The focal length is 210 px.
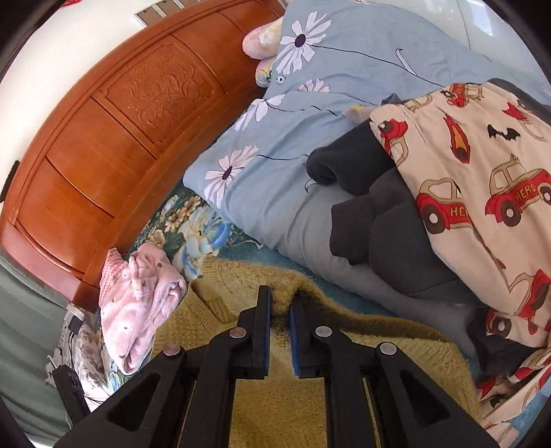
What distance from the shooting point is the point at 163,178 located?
2.373 feet

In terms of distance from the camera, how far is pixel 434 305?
0.164m

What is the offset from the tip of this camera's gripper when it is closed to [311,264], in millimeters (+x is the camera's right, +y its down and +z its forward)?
(49, 1, 154)

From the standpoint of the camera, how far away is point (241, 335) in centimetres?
7.2

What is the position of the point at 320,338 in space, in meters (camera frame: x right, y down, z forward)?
(0.017, 0.037, 0.070)

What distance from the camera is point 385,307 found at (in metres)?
0.227

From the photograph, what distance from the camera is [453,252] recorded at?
0.409ft

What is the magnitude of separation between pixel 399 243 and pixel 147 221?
0.842m

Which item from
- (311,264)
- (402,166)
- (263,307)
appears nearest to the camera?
(263,307)

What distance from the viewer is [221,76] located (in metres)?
0.699

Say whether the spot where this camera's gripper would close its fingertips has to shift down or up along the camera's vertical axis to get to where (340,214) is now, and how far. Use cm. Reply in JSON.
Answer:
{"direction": "up", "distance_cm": 5.9}

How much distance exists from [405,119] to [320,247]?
0.192m

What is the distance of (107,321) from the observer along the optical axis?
0.396m

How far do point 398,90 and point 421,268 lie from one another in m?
0.472

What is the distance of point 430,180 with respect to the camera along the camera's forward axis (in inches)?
5.88

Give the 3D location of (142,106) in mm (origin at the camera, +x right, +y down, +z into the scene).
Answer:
(-485, -477, 554)

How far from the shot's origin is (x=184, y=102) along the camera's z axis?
655 millimetres

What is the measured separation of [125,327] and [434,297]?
0.554 meters

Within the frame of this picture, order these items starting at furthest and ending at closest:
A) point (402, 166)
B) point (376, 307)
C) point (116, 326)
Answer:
point (116, 326)
point (376, 307)
point (402, 166)

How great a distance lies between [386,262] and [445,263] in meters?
0.057

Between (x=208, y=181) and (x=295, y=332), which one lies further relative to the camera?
(x=208, y=181)

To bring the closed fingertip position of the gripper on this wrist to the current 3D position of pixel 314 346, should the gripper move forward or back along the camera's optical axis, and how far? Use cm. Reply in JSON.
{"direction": "back", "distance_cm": 5.9}

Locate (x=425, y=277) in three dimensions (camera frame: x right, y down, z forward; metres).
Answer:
(0.137, 0.038, 0.154)

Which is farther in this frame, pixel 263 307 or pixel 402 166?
pixel 402 166

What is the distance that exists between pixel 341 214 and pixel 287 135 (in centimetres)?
27.1

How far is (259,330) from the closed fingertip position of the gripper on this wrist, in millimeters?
53
